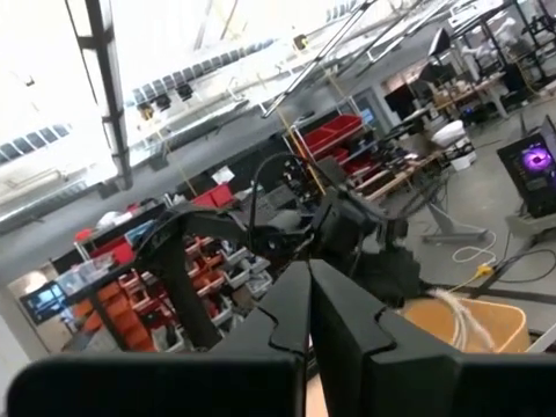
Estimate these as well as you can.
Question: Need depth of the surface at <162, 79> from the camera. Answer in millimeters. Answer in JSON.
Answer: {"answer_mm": 3843}

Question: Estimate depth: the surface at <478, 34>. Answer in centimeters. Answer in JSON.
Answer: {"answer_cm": 467.6}

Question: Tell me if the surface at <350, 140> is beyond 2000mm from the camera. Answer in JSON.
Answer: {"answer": true}

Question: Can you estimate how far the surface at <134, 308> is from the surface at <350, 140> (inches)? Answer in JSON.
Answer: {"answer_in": 132.5}

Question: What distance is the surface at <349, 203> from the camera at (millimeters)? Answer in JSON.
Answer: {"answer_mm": 471}

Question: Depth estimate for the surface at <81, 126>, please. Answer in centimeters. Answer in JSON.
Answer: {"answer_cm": 375.6}

